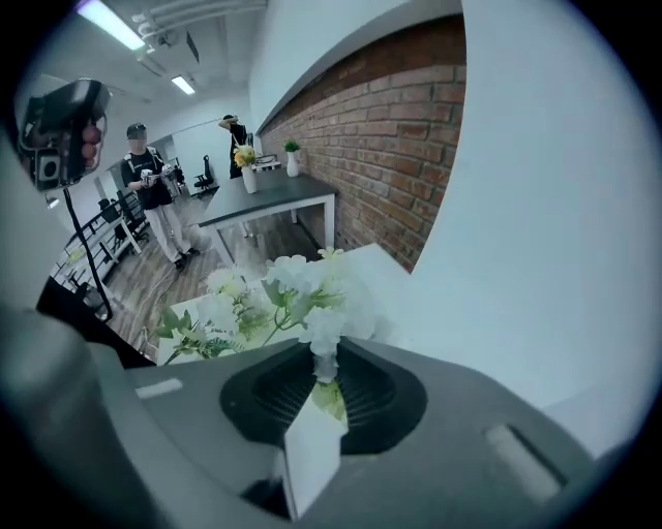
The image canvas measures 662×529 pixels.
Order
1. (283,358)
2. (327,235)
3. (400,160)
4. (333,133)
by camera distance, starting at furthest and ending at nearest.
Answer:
(327,235) > (333,133) > (400,160) > (283,358)

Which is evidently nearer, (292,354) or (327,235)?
(292,354)

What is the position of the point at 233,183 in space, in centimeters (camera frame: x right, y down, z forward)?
(-88.2, -73.5, 121.0)

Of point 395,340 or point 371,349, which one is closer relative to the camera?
point 371,349

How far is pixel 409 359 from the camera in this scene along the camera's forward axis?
2.80 inches

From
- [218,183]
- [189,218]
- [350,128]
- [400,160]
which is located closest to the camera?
[400,160]

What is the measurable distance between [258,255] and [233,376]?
5.699 feet

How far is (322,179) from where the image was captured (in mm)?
1028

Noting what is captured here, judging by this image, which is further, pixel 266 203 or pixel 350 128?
pixel 266 203

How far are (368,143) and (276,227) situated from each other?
5.570ft

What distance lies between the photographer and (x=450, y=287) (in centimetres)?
26.8

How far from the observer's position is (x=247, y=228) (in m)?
1.901

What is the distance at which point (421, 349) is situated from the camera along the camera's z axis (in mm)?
242

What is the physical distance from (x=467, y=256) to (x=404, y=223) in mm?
365

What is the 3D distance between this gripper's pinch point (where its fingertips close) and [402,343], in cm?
22.7

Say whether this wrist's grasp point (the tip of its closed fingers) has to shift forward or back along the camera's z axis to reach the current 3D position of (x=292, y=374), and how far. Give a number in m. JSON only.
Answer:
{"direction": "back", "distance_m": 0.026}

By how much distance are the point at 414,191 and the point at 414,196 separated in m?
0.018

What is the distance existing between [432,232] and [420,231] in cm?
25.8

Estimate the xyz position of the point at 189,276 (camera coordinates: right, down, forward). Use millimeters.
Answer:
(-1565, 146, 1406)

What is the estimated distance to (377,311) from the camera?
0.305 metres

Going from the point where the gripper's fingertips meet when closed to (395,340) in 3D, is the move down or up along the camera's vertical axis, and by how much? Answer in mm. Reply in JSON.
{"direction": "down", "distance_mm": 90}

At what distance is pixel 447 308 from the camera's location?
0.924 feet

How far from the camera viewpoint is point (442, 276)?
0.281 metres

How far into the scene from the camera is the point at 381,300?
32.5 centimetres

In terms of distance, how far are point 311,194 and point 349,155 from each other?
294 mm

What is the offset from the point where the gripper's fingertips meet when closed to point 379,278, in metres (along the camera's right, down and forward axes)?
(0.127, -0.016, 0.261)

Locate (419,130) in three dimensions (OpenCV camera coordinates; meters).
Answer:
(0.274, -0.405, 0.352)
